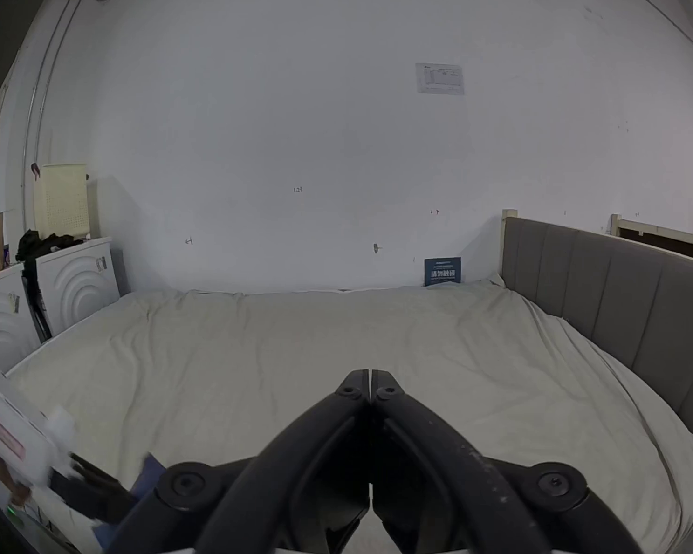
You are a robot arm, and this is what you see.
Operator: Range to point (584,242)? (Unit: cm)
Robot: ~49.9 centimetres
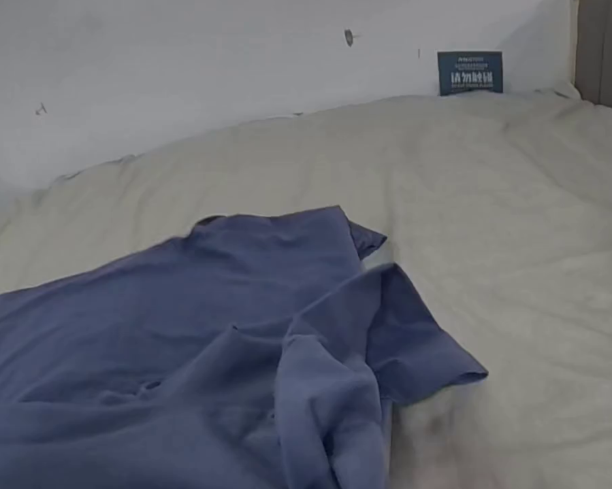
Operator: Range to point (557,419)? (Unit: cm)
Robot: ~16.8 centimetres
